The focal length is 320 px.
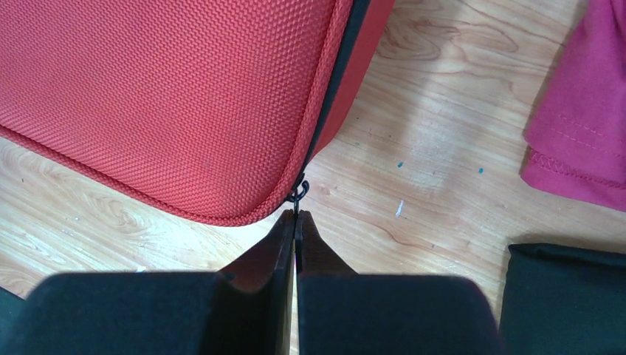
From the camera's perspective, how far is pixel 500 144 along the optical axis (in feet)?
0.582

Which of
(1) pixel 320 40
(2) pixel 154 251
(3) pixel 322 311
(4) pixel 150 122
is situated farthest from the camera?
(2) pixel 154 251

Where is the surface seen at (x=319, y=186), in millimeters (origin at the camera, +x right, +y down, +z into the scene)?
(6, 7, 214)

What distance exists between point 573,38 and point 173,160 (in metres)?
0.188

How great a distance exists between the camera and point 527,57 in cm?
16.2

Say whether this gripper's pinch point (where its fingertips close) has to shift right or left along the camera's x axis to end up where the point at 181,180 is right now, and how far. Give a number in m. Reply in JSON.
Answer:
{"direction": "left", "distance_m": 0.040}

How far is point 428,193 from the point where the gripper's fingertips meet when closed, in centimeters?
9.2

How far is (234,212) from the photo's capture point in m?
0.111

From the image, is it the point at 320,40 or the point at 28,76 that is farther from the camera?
the point at 28,76

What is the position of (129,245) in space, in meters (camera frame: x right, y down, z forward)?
(-0.159, 0.061, 0.278)

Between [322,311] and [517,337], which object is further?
[517,337]

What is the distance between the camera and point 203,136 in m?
0.103

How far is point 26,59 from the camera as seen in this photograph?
11.8cm

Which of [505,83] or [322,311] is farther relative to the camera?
[505,83]

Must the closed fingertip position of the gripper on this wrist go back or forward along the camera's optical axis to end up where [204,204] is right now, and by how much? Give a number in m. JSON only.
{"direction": "back", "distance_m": 0.036}

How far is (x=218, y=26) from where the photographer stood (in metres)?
0.091

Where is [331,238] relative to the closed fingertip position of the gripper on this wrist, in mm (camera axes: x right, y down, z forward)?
(21, 25, 74)

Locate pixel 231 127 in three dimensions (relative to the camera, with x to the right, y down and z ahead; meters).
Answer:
(-0.025, -0.015, 0.099)

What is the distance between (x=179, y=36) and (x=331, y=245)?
0.168 metres

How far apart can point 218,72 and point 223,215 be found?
0.161 feet

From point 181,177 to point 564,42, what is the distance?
0.623 feet

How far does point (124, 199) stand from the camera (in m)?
0.264

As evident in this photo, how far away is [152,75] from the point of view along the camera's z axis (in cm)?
10.2

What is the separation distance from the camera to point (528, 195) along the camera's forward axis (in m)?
0.181

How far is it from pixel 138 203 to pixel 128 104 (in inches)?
7.03

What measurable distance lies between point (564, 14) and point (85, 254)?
1.305 feet

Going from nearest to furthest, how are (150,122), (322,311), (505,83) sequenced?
(322,311), (150,122), (505,83)
